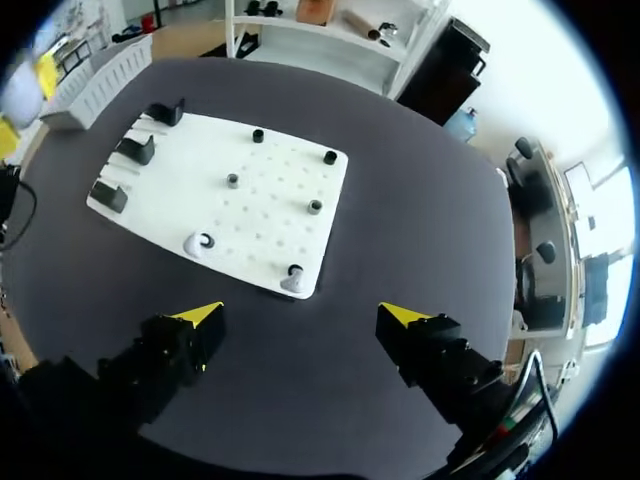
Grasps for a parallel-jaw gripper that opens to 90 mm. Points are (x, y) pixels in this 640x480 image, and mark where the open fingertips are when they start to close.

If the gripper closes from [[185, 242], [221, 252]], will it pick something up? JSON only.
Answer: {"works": true}

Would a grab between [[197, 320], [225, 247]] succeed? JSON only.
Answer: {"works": false, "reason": "slips"}

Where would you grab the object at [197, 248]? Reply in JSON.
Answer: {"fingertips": [[178, 259], [230, 236]]}

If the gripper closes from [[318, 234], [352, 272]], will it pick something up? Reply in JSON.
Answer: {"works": false, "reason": "misses"}

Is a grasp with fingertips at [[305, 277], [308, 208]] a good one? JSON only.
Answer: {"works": false, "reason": "finger_hits_object"}

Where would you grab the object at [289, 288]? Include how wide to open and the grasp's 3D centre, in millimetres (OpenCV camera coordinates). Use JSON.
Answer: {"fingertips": [[279, 265], [302, 303]], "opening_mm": 36, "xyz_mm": [-14, 42, 166]}

